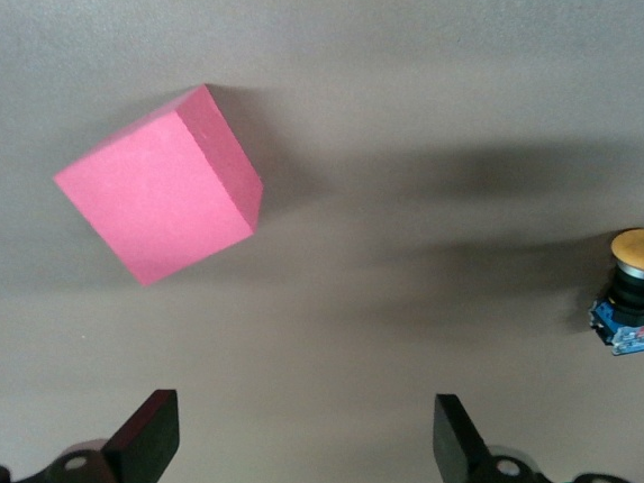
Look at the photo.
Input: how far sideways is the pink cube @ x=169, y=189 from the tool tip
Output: 5.6 cm to the left
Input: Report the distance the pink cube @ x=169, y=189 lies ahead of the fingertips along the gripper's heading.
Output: 1.8 cm
